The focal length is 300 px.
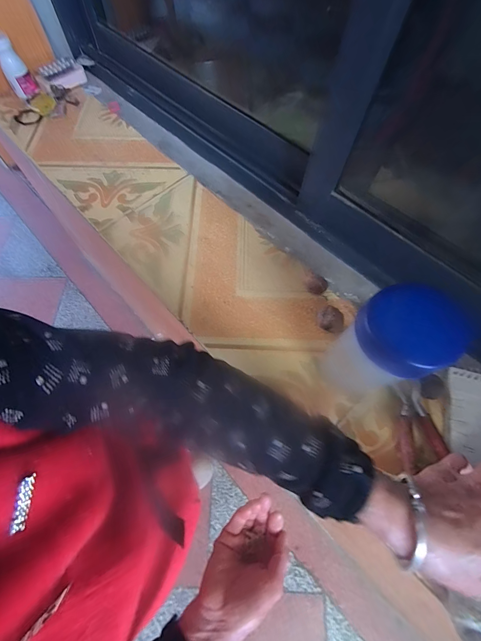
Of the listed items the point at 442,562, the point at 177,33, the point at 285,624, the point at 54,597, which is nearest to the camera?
the point at 54,597

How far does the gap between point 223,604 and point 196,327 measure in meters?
0.310

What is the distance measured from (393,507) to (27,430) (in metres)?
0.272

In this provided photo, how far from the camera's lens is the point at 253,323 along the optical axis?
1.469 ft

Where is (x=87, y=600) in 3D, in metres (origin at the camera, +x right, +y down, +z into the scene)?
(-0.104, 0.187, 0.215)

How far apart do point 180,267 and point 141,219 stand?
0.131 m

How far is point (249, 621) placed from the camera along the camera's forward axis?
33.8cm

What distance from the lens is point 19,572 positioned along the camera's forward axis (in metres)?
0.172

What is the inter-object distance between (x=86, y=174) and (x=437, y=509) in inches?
28.02

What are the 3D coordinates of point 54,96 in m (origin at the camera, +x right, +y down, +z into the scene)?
(-0.445, -0.537, 0.657)

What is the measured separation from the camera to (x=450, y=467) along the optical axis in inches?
12.32

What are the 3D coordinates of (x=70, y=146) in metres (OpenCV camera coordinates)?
(-0.362, -0.371, 0.594)

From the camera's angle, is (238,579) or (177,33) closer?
(238,579)

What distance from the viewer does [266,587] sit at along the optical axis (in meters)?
0.357

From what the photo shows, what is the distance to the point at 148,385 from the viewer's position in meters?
0.231

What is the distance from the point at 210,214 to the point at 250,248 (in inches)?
4.02

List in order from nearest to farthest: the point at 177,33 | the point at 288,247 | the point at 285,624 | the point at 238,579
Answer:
the point at 238,579 < the point at 288,247 < the point at 177,33 < the point at 285,624

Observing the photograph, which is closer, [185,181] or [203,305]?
[203,305]

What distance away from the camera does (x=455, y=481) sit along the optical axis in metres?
0.298

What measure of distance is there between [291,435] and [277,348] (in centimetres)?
18.9

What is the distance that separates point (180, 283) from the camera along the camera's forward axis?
1.537 ft

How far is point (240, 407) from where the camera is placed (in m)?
0.256

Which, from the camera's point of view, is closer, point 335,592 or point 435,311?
point 435,311
